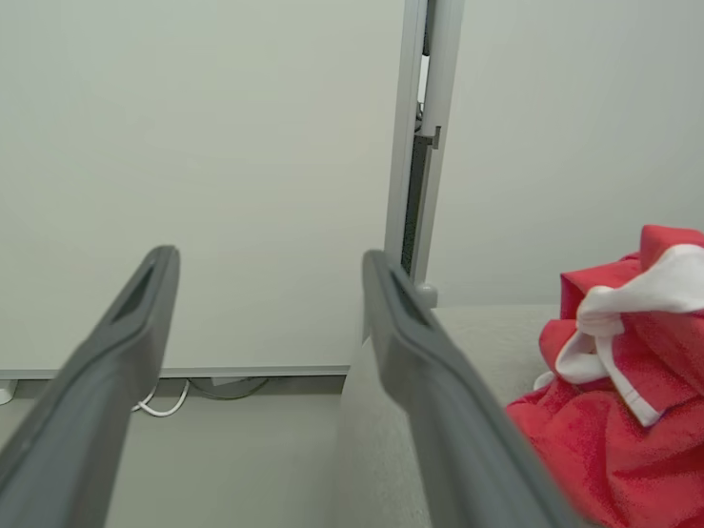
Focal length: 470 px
(1) Please tell me the depth of the surface at (404, 186) as seen from the camera.
Solution: 735 millimetres
(2) Of the surface at (31, 473) and the surface at (423, 119), which is a longer way from the camera?
Solution: the surface at (423, 119)
(3) What's the camera's distance to the surface at (85, 228)?
Solution: 672 millimetres
(4) Quick one: depth of the surface at (288, 47)?
Solution: 617 millimetres
(5) In the actual world, the surface at (31, 473) is how far from the surface at (85, 228)?
Solution: 726 millimetres
(6) Please tell me the depth of the surface at (546, 18) as seen from the camera.
Solution: 659 millimetres
